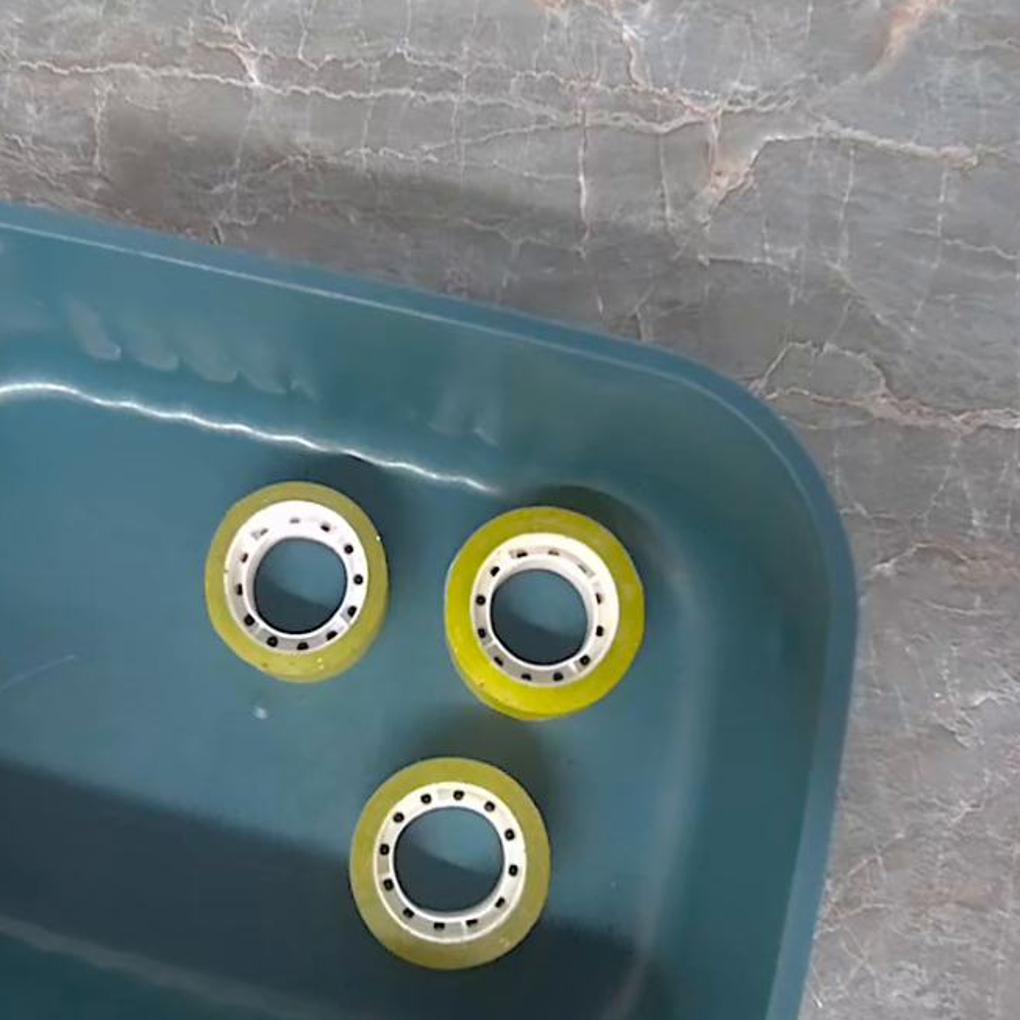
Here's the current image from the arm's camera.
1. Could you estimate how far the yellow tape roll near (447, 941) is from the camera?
Roughly 247 mm.
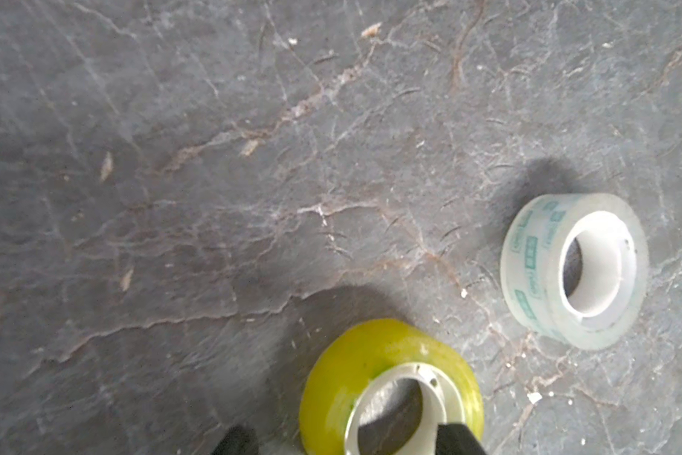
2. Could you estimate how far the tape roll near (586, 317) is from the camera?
Roughly 131 mm.
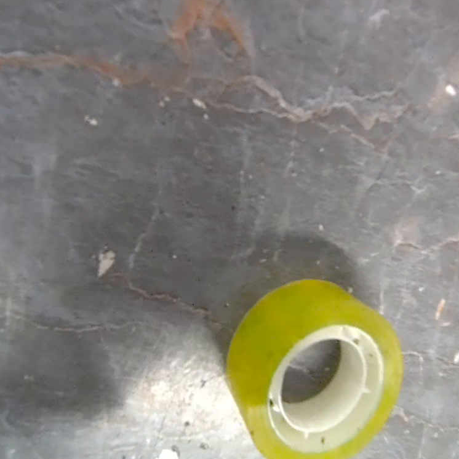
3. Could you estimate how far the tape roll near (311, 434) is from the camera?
Roughly 119 mm.
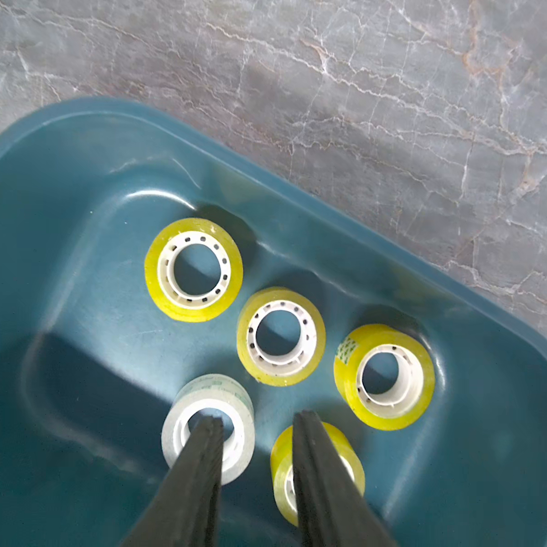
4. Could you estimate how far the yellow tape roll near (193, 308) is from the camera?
Roughly 147 mm.
